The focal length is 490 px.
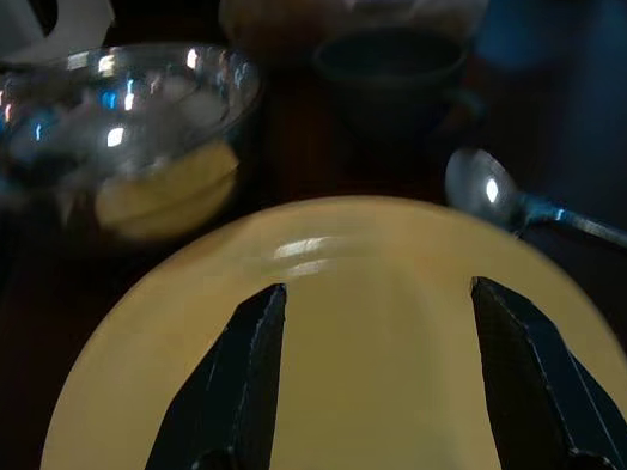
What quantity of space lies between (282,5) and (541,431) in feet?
1.318

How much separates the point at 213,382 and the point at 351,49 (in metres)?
0.296

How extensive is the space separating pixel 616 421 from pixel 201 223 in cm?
21.5

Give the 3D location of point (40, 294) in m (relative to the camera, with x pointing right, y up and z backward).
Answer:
(-0.139, -0.030, -0.254)

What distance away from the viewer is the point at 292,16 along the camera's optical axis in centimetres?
40.5

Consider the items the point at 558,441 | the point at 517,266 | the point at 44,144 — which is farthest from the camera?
the point at 44,144

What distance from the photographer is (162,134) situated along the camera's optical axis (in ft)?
0.987

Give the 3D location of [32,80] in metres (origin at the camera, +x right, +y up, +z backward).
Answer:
(-0.168, 0.092, -0.300)

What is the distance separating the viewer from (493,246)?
22.2 cm

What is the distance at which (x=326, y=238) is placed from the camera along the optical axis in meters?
0.247

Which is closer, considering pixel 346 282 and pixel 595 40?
pixel 346 282

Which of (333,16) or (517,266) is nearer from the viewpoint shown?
(517,266)

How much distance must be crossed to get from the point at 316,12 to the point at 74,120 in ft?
0.688

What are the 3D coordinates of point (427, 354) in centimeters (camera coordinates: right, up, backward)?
(4.7, -5.0, -19.9)

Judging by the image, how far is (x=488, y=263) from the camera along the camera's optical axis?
218 mm

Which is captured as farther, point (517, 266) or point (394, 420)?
point (517, 266)

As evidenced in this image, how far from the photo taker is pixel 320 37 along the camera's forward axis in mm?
413

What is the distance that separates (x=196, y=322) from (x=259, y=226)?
0.194ft

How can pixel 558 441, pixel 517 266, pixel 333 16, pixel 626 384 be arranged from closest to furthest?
pixel 558 441 → pixel 626 384 → pixel 517 266 → pixel 333 16

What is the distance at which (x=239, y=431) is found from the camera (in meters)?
0.070

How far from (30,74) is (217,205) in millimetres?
154

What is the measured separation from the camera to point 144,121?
30.6 centimetres

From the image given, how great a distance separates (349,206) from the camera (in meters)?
0.255
